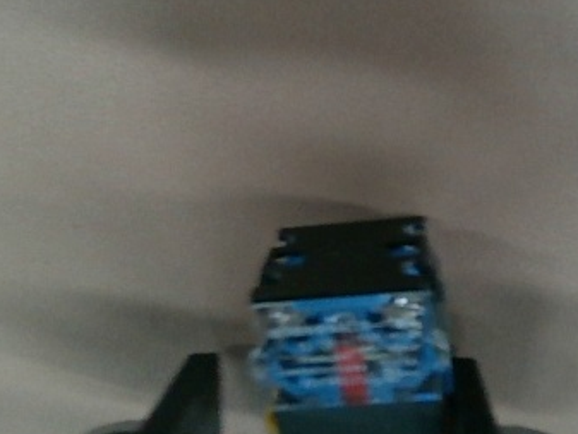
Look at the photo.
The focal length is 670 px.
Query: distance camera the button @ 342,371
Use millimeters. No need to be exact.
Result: 125 mm
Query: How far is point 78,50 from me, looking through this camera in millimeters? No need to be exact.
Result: 134 mm
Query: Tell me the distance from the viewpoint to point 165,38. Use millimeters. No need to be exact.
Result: 130 mm
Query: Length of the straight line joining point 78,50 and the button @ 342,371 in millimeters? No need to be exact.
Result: 80 mm
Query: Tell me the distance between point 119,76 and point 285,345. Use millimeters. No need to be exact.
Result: 62 mm
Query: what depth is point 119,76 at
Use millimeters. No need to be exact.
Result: 136 mm
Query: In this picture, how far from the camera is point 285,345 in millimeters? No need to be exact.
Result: 124 mm
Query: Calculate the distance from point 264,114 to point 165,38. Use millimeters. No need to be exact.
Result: 24 mm
